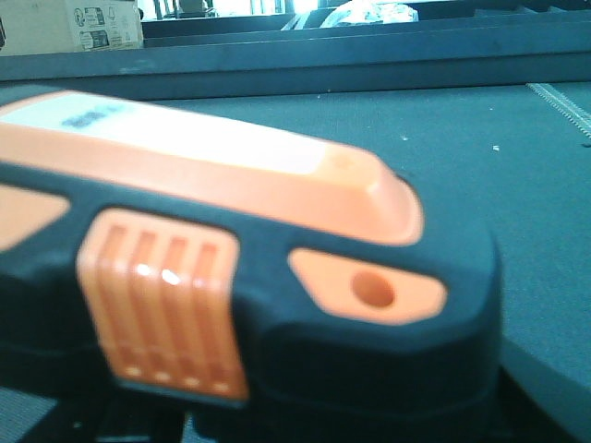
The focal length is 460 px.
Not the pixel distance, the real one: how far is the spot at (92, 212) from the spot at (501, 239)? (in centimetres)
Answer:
33.5 centimetres or so.
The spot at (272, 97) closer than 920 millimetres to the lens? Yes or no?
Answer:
yes
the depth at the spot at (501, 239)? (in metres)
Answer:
It's 0.346 metres away.
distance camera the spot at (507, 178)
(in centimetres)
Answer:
42.6 centimetres.
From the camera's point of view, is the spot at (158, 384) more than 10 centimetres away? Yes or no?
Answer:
no
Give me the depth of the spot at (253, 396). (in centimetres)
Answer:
Depth: 6.7 centimetres.
